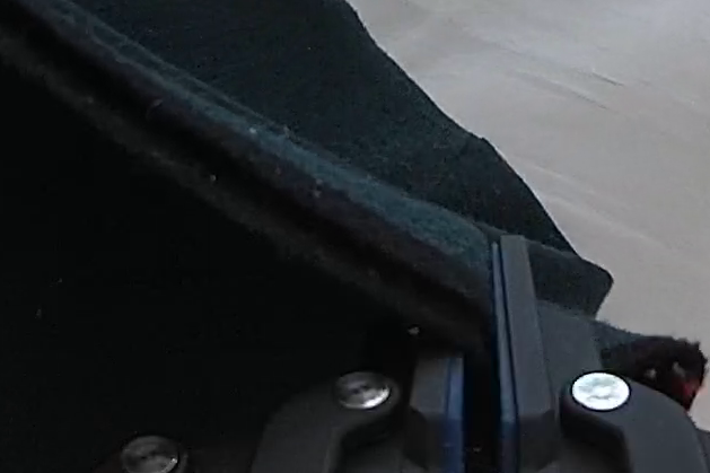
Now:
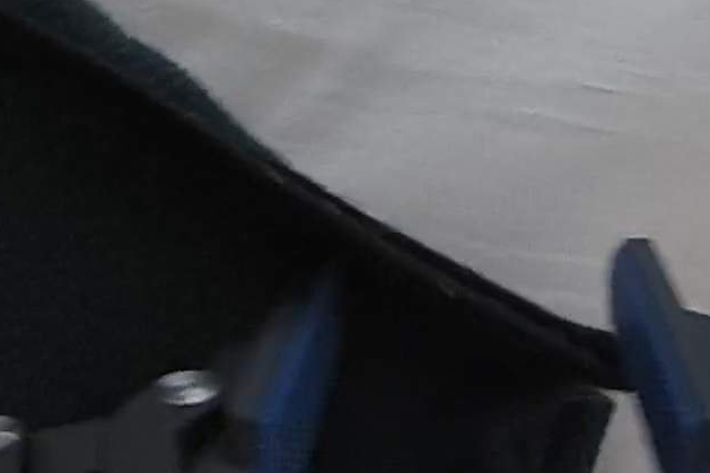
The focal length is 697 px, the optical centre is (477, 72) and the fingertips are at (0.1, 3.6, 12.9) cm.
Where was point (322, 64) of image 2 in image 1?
[421, 23]
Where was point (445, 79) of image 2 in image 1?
[500, 49]
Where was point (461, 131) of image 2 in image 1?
[507, 84]
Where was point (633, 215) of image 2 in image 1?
[612, 166]
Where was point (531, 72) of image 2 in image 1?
[559, 58]
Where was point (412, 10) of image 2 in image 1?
[483, 0]
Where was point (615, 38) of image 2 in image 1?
[618, 49]
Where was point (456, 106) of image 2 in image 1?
[505, 67]
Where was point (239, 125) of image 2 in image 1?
[370, 45]
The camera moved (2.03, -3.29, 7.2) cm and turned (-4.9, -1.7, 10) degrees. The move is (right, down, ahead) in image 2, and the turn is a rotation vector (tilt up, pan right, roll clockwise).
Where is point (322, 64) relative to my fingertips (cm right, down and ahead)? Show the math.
Match in image 1: (421, 23)
Lens distortion: small
With the camera's turn undone = (421, 23) rotated by (4.9, 1.7, -10) degrees = (428, -28)
Shift in x = 428 - 322 = 106 px
Pixels from centre = 428 - 477 = -49 px
Depth = (focal length * move right - pixels from centre * move ahead) / shift = (697 * 2.03 - (-49) * 7.2) / 106 = (1414.91 - (-352.8)) / 106 = 1767.71 / 106 = 16.7 cm
Right of the camera = (x - centre x) * depth / focal length = (322 - 477) * 16.7 / 697 = -3.7 cm
Down from the camera = (y - centre y) * depth / focal length = (64 - 72) * 16.7 / 697 = -0.2 cm
Offset = (right, down, depth) - fingertips = (-3.7, -0.2, 16.7) - (0.1, 3.6, 12.9) = (-3.8, -3.8, 3.8) cm
Would closing now pinch that exact spot? no
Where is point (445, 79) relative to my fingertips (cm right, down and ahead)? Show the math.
Match in image 1: (500, 49)
Lens distortion: small
With the camera's turn undone = (500, 49) rotated by (4.9, 1.7, -10) degrees = (511, -16)
Shift in y = -16 - 79 = -95 px
Pixels from centre = -16 - 72 = -88 px
Depth = (focal length * move down - pixels from centre * move ahead) / shift = (697 * (-3.29) - (-88) * 7.2) / (-95) = (-2293.13 - (-633.6)) / (-95) = -1659.53 / (-95) = 17.5 cm
Right of the camera = (x - centre x) * depth / focal length = (445 - 477) * 17.5 / 697 = -0.8 cm
Down from the camera = (y - centre y) * depth / focal length = (79 - 72) * 17.5 / 697 = 0.2 cm
Offset = (right, down, depth) - fingertips = (-0.8, 0.2, 17.5) - (0.1, 3.6, 12.9) = (-0.9, -3.4, 4.6) cm
Would closing now pinch that exact spot? no
